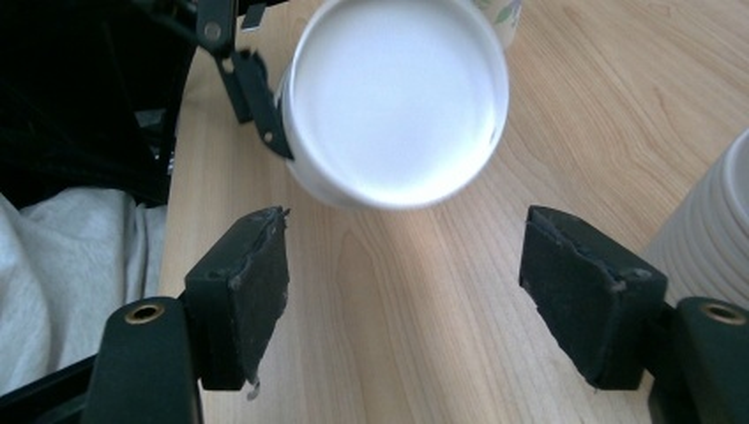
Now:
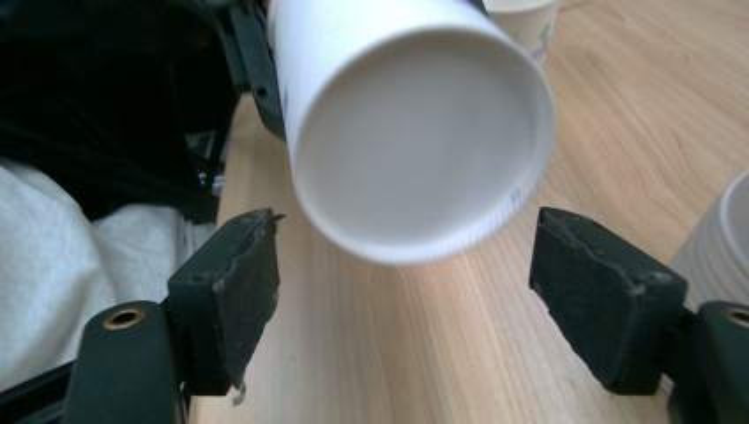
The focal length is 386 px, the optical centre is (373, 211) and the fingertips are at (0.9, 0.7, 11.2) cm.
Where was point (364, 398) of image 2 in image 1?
[334, 390]
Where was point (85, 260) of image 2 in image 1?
[3, 255]
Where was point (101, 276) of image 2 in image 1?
[24, 272]
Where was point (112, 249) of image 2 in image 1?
[43, 240]
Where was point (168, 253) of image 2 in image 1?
[112, 241]
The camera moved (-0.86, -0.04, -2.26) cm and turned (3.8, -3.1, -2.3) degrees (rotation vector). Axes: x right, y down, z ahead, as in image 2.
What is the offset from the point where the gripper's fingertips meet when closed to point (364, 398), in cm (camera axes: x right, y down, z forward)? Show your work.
Same point in image 1: (334, 390)
Lens distortion: small
With the camera's turn undone = (334, 390) rotated by (-3.8, 3.1, 2.3) degrees = (346, 420)
Shift in y = 420 - 398 = 22 px
Pixels from centre = 420 - 211 = 209 px
Depth = (focal length * move down - pixels from centre * move ahead) / shift = (386 * (-0.04) - 209 * (-2.26)) / 22 = (-15.44 - (-472.34)) / 22 = 456.9 / 22 = 20.8 cm
Right of the camera = (x - centre x) * depth / focal length = (364 - 373) * 20.8 / 386 = -0.5 cm
Down from the camera = (y - centre y) * depth / focal length = (398 - 211) * 20.8 / 386 = 10.1 cm
Offset = (right, down, depth) - fingertips = (-0.5, 10.1, 20.8) - (0.9, 0.7, 11.2) = (-1.4, 9.4, 9.6) cm
Between the fingers? no
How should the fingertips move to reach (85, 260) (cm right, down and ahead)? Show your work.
Same point in image 1: (3, 255)
Lens distortion: small
With the camera's turn undone = (3, 255) rotated by (-3.8, 3.1, 2.3) degrees = (36, 264)
Shift in x = 36 - 85 = -49 px
Pixels from centre = 36 - 373 = -337 px
Depth = (focal length * move right - pixels from centre * move ahead) / shift = (386 * (-0.86) - (-337) * (-2.26)) / (-49) = (-331.96 - 761.62) / (-49) = -1093.58 / (-49) = 22.3 cm
Right of the camera ≈ -16.9 cm
Down from the camera ≈ 2.9 cm
Offset = (right, down, depth) - fingertips = (-16.9, 2.9, 22.3) - (0.9, 0.7, 11.2) = (-17.8, 2.2, 11.1) cm
Between the fingers? no
